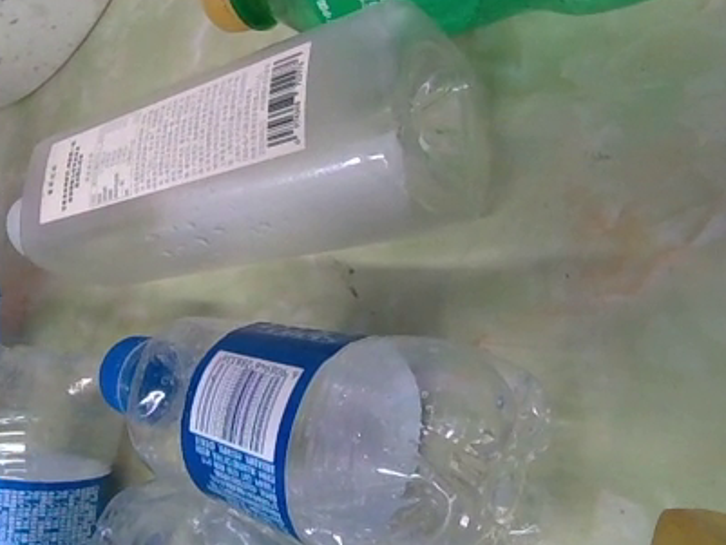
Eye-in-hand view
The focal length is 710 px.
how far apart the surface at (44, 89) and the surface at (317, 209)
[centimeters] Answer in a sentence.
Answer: The vector from the surface at (44, 89) to the surface at (317, 209) has a length of 26.9 centimeters.
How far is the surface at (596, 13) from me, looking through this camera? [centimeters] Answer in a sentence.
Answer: The surface at (596, 13) lies at roughly 21.5 centimeters from the camera.
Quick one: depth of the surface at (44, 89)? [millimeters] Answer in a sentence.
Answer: The distance between the lens and the surface at (44, 89) is 390 millimeters.
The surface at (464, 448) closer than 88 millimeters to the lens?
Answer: No.
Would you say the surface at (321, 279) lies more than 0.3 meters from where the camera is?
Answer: No.
